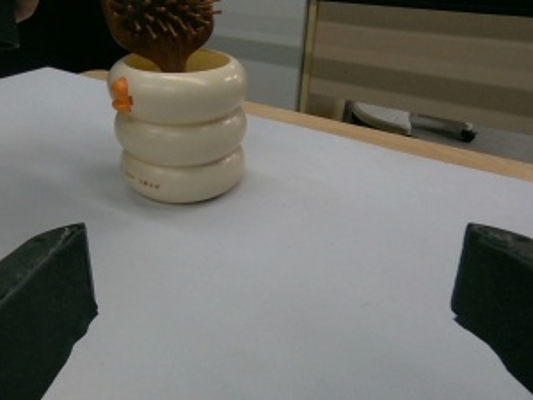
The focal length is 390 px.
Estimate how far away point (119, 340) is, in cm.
19.8
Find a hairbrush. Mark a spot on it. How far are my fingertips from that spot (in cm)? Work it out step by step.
Where the fingertips would meet: at (267, 235), depth ≈ 11.2 cm
Hairbrush: at (160, 29), depth ≈ 26.7 cm
Forward = object depth − fingertip depth = 26.7 − 11.2 = 15.5 cm
Right of the fingertips ≈ -6.2 cm
Down from the fingertips ≈ -13.4 cm
Distance = √(forward² + right² + down²) = √(15.5² + (-6.2)² + (-13.4)²) = 21.4 cm
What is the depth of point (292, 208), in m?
0.303
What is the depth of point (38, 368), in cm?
6.9
